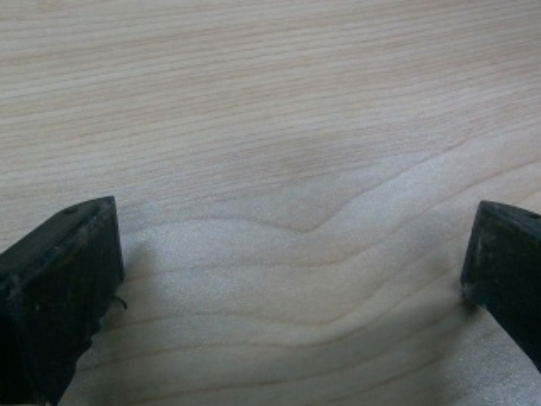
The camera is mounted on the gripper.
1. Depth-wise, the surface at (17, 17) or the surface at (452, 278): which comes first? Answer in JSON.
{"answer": "surface at (452, 278)"}
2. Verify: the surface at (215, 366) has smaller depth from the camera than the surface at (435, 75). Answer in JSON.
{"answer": true}
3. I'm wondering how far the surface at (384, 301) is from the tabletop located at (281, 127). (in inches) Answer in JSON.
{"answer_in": 2.4}
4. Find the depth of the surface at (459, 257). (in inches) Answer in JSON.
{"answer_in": 4.1}
